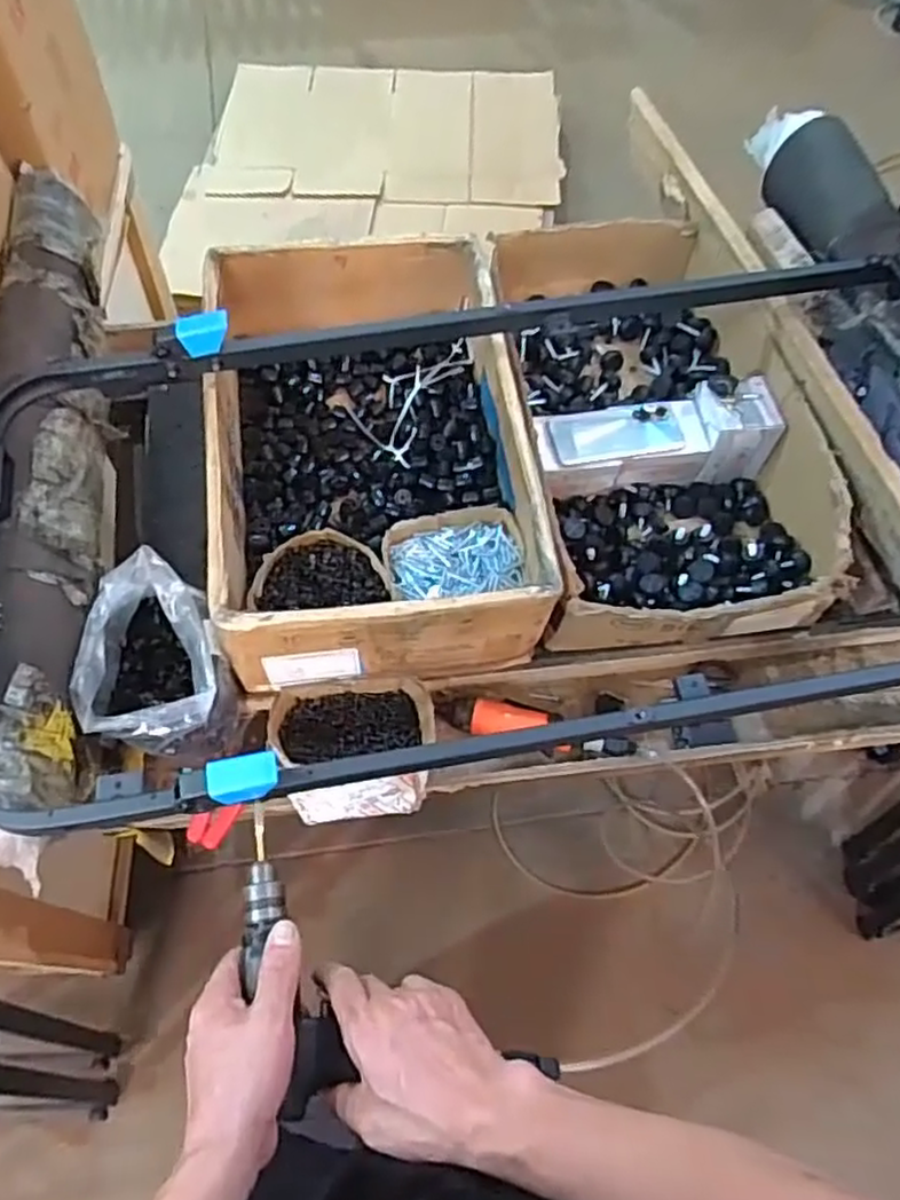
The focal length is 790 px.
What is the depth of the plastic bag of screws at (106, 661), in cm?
82.4
